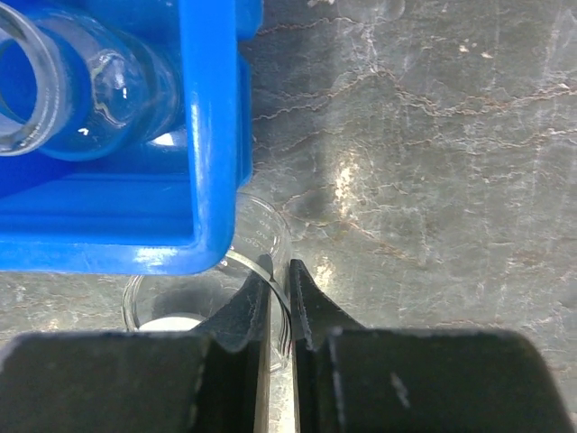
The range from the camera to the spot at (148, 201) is 11.9 cm.
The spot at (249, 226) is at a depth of 18.0 cm.
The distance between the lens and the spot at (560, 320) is 19.4 cm.
